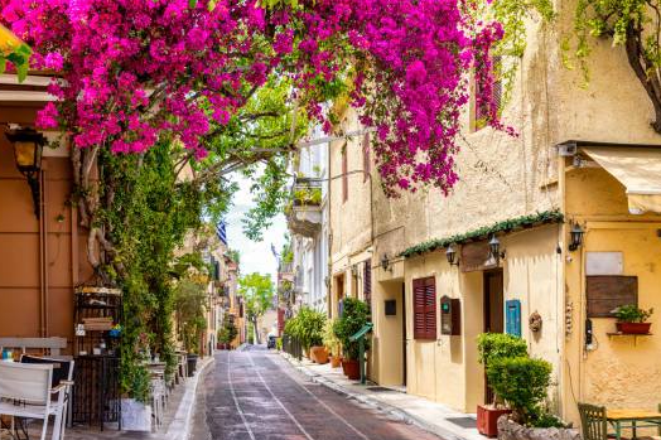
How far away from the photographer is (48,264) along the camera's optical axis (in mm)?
11957

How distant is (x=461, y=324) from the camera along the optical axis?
16501 mm

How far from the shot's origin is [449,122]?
534 inches

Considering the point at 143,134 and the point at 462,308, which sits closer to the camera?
the point at 143,134

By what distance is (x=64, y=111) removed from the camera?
372 inches

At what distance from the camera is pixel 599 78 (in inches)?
472

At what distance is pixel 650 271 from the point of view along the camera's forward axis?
38.1ft

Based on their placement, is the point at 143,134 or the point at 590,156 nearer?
the point at 143,134

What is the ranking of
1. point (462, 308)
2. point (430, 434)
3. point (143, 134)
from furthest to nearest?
point (462, 308)
point (430, 434)
point (143, 134)

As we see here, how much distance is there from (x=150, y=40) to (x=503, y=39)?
6.20 metres

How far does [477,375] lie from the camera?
1621 centimetres

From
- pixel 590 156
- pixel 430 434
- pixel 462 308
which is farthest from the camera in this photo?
pixel 462 308

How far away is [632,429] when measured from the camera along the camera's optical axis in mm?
10157

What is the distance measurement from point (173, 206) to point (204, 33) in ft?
24.8

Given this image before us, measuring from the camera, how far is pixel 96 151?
11.7 meters

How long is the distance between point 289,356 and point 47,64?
35.3 m

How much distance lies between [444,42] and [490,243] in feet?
12.6

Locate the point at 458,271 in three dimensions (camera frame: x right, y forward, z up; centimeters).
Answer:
(241, 1653, -97)

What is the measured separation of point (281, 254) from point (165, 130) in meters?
67.0

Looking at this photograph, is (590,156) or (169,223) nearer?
(590,156)

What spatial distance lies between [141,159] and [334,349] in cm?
1858

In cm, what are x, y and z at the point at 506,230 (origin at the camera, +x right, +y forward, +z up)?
(275, 1370, -16)

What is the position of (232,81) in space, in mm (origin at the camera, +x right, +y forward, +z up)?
(-1166, 10486, 1656)
